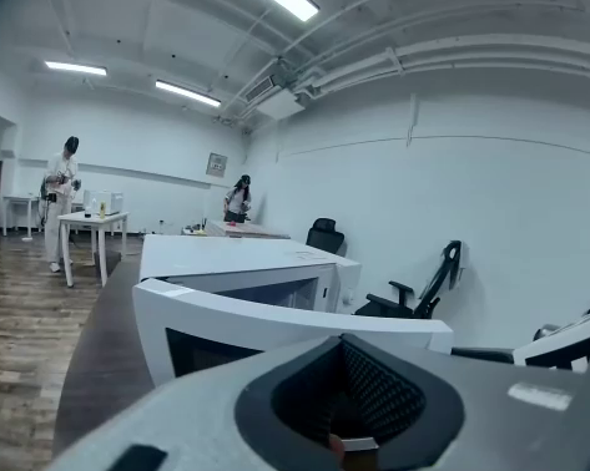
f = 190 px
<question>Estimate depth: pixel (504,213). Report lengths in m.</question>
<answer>0.91 m</answer>
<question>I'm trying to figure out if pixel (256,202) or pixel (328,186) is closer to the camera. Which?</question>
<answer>Pixel (328,186)</answer>
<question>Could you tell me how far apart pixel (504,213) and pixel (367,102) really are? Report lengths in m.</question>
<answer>2.10 m</answer>
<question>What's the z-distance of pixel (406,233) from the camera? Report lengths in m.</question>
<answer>1.61 m</answer>
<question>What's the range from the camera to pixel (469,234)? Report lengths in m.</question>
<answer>1.14 m</answer>
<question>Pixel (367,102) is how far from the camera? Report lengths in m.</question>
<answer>2.09 m</answer>
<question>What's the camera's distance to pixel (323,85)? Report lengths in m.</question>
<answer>2.09 m</answer>
